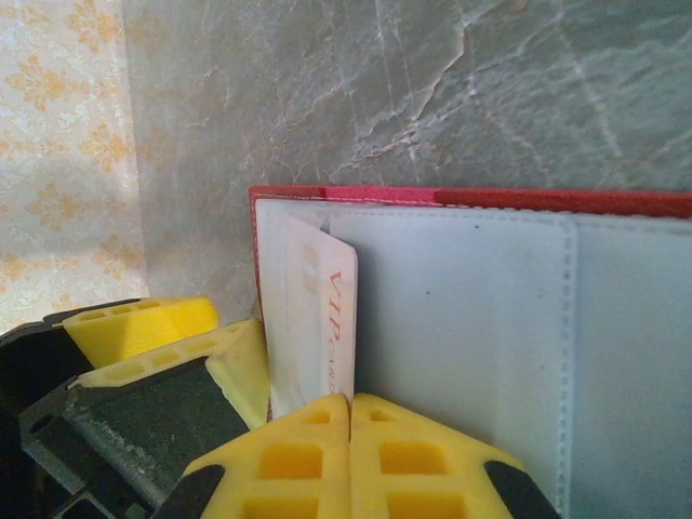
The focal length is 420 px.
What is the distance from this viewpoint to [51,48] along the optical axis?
486 mm

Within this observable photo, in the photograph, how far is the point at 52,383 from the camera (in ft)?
0.556

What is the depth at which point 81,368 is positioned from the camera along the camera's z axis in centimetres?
17.6

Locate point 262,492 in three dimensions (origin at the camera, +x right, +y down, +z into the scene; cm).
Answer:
(-1.2, 3.3, 5.8)

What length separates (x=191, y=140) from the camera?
25.9 centimetres

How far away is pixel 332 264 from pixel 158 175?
0.338m

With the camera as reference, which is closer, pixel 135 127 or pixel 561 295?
pixel 561 295

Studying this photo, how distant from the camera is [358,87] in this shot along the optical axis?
0.336 ft

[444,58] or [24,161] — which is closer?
[444,58]

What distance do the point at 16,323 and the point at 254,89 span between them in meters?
0.539

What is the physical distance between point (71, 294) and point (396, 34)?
0.593m

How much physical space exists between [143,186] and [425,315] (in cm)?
48.9

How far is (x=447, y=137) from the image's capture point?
0.080 meters

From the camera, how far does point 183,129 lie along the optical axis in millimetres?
277

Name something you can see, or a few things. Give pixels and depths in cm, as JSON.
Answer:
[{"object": "pale card", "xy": [315, 318], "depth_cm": 11.4}]

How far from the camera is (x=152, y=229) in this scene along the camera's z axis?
0.460 meters

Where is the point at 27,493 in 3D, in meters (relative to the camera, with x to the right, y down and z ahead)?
(-0.090, 0.067, 0.118)

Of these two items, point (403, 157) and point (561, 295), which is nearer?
point (561, 295)
